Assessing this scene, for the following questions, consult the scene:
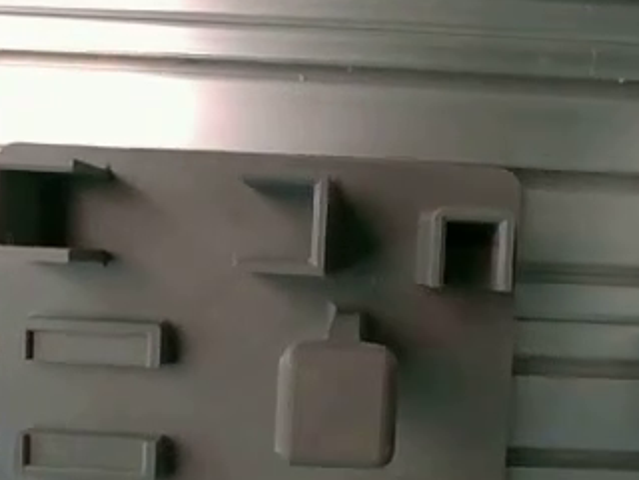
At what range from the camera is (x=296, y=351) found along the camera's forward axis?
0.19 metres

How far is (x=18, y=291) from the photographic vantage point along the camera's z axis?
336 mm

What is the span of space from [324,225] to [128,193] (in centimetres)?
9.3

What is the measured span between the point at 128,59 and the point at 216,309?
112 millimetres

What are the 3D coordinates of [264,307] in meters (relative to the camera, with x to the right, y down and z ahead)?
(-0.022, 0.028, 0.330)

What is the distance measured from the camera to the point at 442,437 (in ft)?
1.07

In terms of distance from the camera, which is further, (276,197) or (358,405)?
(276,197)

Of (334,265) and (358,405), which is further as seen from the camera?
(334,265)

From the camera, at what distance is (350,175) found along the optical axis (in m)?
0.33

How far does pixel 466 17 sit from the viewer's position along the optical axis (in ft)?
1.10

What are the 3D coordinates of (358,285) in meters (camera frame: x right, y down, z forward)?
(0.017, 0.019, 0.328)

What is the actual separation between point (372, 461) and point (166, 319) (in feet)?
0.54

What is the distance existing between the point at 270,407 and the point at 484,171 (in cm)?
13.3

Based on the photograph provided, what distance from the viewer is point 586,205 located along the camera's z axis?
1.082ft

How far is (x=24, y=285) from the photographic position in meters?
0.34

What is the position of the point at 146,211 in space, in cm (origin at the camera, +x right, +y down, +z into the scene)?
(-7.1, -1.2, 33.4)

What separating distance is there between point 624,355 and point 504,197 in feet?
0.28

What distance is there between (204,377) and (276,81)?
127 millimetres

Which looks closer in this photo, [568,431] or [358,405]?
[358,405]

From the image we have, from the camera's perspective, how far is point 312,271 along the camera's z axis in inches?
11.41

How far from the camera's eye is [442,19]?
1.098 ft
